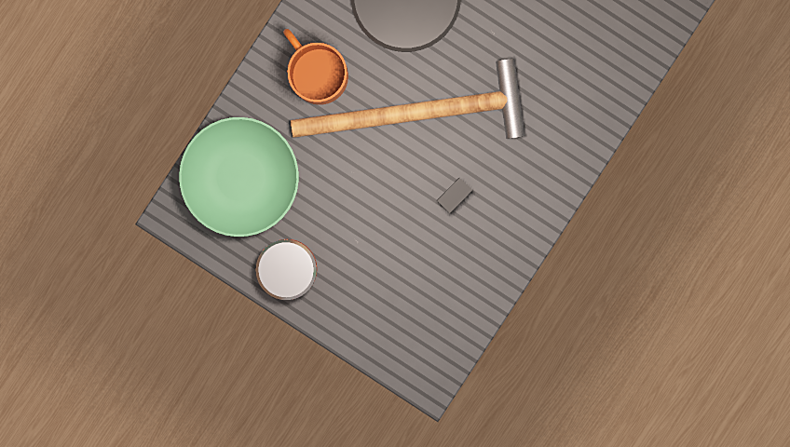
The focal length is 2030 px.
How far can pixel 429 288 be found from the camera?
9.468ft

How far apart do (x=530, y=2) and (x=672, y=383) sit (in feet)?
3.684

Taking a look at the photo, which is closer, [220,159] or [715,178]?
[220,159]

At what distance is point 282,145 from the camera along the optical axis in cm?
285.3

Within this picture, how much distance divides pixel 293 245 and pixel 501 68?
383mm

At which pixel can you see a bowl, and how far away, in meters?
(238, 176), 2.879 meters

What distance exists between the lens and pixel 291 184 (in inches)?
112.44

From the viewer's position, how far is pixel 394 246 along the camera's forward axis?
288.5cm

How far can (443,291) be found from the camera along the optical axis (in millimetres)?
2886

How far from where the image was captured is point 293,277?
2850mm

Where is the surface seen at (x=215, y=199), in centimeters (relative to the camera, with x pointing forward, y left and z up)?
(287.7, 25.4, 3.4)

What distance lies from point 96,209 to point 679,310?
1094 mm

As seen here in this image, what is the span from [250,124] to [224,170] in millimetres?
80

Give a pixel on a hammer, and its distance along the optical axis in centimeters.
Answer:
(429,110), 285.6 centimeters

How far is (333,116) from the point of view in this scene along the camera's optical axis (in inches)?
112.57

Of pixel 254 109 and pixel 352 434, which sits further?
pixel 352 434

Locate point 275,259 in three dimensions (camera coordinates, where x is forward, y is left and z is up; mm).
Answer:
(2850, 168, -50)

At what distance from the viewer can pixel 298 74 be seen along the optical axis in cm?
287.6
